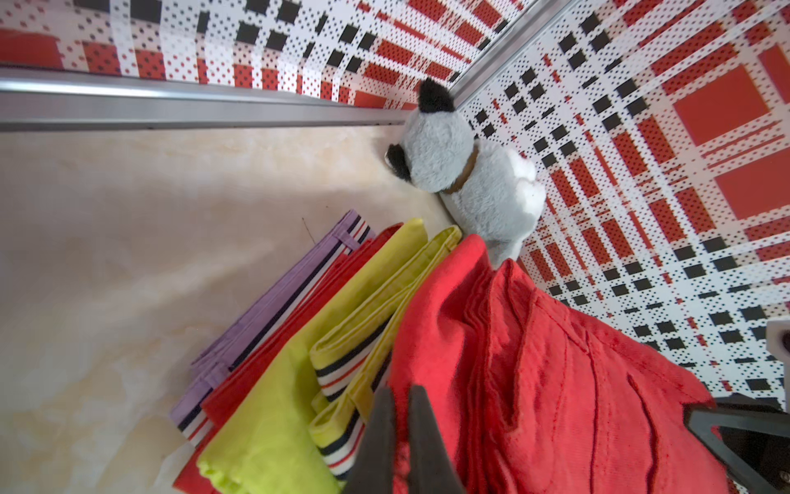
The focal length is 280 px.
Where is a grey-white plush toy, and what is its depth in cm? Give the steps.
Pixel: (478, 173)
Opposite edges: (409, 117), (532, 232)
Apparent size = √((532 − 409)² + (232 − 117)²) = 168 px
Physical size ≈ 22.9 cm
Depth = focal length × physical size ÷ apparent size = 280 × 22.9 ÷ 168 = 38.2 cm
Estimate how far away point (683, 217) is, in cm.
42.5
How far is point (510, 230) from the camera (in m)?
0.39
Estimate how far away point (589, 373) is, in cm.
20.6
